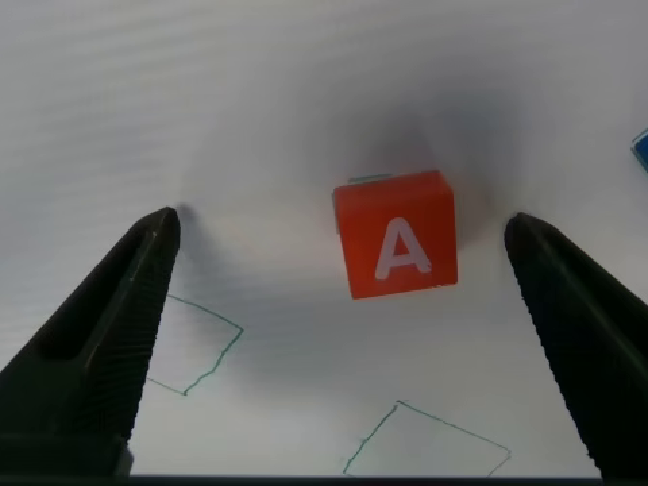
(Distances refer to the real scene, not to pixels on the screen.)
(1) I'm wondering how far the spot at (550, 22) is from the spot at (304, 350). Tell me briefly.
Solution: 0.118 m or so.
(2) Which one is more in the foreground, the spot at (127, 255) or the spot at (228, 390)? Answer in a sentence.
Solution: The spot at (127, 255) is in front.
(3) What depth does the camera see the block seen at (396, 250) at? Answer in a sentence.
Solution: It's about 0.116 m away.
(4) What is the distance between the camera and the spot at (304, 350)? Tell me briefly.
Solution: Roughly 0.152 m.
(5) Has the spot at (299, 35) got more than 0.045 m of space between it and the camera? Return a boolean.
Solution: True
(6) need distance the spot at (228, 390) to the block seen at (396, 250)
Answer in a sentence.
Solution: The distance is about 0.088 m.
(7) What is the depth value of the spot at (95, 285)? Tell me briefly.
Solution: Approximately 0.087 m.
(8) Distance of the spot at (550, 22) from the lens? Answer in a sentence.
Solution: The camera is 0.106 m from the spot at (550, 22).
